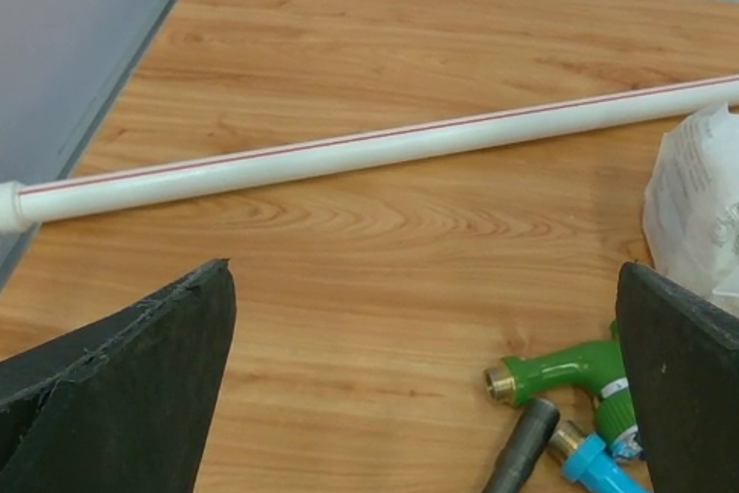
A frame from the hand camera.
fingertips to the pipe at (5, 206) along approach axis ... 0.173 m.
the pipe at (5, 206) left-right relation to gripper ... Left.
